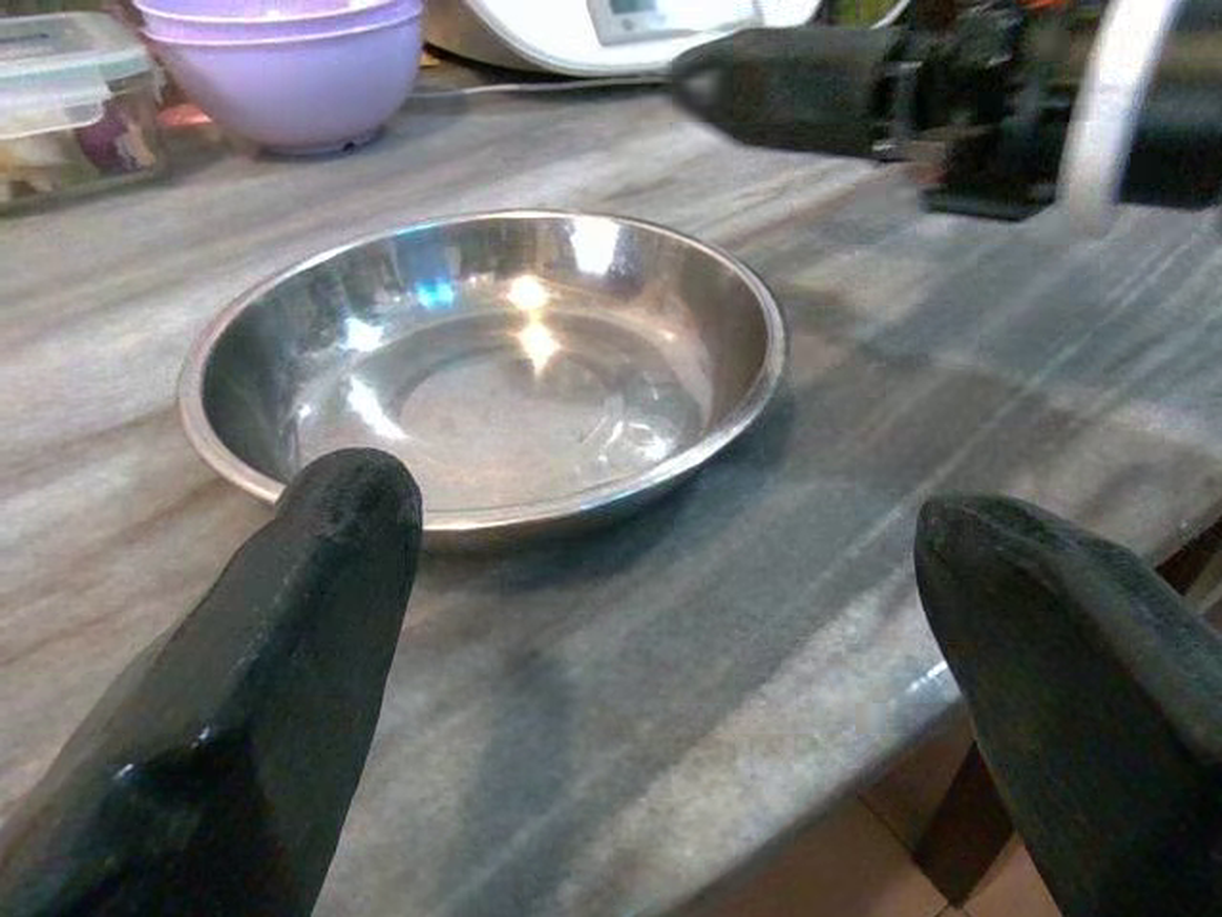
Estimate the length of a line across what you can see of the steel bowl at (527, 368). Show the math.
Physical size ~ 14.3 cm
Edges: (187, 433), (781, 320)
Size in pixels = sqrt((781 - 187)**2 + (433 - 320)**2) = 605 px
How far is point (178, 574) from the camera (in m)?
0.177
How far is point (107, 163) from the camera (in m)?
0.368
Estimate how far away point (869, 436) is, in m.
0.209
